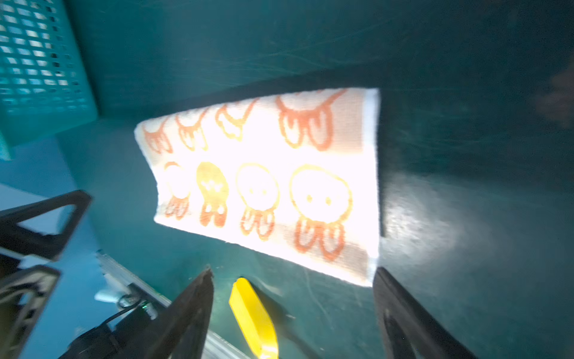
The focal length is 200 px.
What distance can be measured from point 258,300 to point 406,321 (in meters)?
0.203

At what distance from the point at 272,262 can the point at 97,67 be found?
35.4cm

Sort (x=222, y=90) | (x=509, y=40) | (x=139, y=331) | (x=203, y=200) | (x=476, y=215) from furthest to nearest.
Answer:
(x=139, y=331) → (x=203, y=200) → (x=222, y=90) → (x=476, y=215) → (x=509, y=40)

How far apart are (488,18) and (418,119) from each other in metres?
0.047

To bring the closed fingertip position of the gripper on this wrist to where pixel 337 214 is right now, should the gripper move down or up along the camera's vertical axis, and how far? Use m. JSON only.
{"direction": "up", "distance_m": 0.020}

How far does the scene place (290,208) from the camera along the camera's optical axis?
0.163m

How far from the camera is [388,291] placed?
0.081 m

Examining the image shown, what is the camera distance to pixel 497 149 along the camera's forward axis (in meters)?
0.102

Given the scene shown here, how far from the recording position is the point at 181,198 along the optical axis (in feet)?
0.788

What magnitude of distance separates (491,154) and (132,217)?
49.4 cm

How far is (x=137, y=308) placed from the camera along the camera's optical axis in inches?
17.43

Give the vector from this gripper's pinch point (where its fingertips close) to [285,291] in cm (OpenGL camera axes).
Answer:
(-0.1, -7.3, -12.2)

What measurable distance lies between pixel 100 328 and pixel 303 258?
50.5cm

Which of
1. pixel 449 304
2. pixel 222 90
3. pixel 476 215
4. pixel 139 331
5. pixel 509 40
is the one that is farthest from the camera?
pixel 139 331

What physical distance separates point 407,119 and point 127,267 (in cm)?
64.3

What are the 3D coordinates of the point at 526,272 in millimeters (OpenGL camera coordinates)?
(131, -54, -110)

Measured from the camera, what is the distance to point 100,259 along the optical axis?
0.603 m

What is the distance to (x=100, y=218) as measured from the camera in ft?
1.611

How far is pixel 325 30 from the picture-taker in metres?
0.126

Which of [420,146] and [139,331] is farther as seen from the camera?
[139,331]

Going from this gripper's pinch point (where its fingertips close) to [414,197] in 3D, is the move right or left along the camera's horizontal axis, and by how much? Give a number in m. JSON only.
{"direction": "right", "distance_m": 0.082}

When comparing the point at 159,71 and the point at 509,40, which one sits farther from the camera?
the point at 159,71

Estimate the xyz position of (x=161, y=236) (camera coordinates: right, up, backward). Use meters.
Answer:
(-0.211, -0.107, -0.338)

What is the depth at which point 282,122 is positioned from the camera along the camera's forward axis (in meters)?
0.143

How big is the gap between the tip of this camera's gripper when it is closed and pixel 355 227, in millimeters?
66

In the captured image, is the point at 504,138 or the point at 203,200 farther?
the point at 203,200

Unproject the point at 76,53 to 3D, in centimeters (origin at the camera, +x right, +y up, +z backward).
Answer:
(-30.2, 15.3, -28.6)
